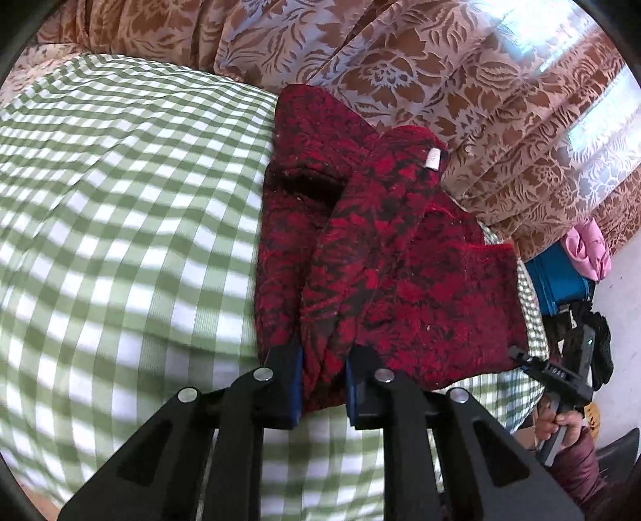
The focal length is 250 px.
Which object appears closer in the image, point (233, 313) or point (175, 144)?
point (233, 313)

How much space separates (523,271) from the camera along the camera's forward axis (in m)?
0.679

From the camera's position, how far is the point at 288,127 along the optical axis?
8.29 inches

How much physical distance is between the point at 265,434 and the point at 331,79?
501 millimetres

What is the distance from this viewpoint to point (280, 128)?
21.9 centimetres

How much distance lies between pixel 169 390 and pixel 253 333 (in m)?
0.061

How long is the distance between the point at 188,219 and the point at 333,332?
0.128 m

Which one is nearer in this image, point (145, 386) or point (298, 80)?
point (145, 386)

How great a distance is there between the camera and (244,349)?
132 mm

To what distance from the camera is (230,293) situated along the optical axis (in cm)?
14.6

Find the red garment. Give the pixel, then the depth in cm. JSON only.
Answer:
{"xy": [381, 257], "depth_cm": 11.4}

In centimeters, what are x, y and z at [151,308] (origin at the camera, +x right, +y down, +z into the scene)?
(-9.2, 2.2, 11.0)

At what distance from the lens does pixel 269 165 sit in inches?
7.92

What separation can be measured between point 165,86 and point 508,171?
0.704 meters

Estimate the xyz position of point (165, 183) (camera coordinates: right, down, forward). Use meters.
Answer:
(-0.123, -0.067, 0.159)

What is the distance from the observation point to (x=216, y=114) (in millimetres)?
235

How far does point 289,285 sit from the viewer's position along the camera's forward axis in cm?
14.3

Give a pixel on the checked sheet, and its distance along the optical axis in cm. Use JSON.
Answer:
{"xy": [120, 225], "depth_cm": 12.5}

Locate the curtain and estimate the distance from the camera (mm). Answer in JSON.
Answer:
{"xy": [481, 100], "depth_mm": 327}

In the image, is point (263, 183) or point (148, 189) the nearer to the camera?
point (148, 189)
